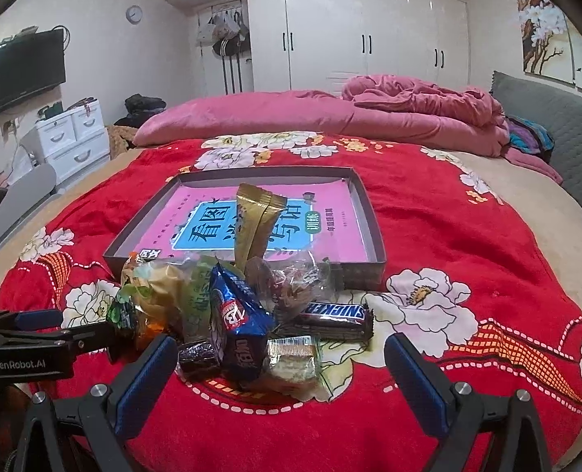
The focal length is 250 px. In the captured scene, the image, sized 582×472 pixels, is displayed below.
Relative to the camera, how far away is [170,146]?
0.671 m

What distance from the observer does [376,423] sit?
0.394 ft

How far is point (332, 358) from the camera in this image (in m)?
0.165

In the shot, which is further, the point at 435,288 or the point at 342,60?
the point at 342,60

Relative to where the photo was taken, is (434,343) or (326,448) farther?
(434,343)

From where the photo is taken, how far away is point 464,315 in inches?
6.93

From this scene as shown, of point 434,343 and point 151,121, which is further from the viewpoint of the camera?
point 151,121

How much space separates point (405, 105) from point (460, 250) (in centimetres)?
64.6

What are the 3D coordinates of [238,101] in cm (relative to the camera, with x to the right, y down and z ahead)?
(-17.3, -46.6, 75.8)

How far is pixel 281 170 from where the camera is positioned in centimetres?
40.1

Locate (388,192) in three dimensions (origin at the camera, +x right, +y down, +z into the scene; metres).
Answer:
(0.150, -0.069, 0.363)

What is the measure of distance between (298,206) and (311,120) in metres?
0.464

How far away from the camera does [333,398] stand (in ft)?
0.455

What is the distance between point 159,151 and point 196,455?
701mm

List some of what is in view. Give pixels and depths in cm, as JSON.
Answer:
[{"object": "box", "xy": [371, 239], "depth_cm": 26.4}]

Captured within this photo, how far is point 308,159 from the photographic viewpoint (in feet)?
1.529

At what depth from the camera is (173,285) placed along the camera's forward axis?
0.523ft

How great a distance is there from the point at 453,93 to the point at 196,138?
3.318ft
